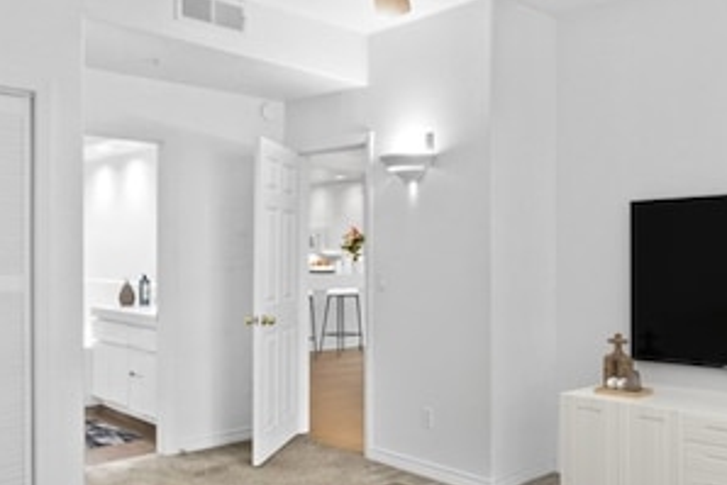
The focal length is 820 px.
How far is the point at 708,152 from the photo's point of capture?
3850 millimetres

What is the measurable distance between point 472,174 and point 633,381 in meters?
1.41

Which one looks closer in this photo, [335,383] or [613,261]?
[613,261]

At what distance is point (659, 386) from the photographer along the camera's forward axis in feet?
13.1

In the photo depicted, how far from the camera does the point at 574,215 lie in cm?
453

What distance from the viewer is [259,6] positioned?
15.3 feet

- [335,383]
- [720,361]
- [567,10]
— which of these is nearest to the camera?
[720,361]

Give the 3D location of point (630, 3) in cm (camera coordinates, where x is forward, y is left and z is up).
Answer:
(423, -142, 127)

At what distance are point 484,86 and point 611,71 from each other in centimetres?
70

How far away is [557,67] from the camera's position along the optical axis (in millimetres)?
4662

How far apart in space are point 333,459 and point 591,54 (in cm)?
287

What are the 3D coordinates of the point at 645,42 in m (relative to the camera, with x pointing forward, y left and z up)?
(4.15, -1.47, 1.04)

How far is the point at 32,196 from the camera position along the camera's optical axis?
12.8ft

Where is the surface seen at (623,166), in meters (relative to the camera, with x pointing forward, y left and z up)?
(4.25, -1.39, 0.40)

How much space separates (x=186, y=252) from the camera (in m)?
5.50

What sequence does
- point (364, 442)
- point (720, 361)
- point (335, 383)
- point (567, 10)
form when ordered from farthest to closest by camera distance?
point (335, 383) → point (364, 442) → point (567, 10) → point (720, 361)

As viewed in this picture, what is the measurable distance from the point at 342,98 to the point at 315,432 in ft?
7.75

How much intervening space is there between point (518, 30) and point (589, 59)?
1.39ft

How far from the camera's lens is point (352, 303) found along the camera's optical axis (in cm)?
1124

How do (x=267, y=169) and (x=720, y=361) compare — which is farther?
(x=267, y=169)

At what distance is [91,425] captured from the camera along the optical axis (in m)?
6.33

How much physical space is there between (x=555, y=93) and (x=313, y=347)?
670 centimetres
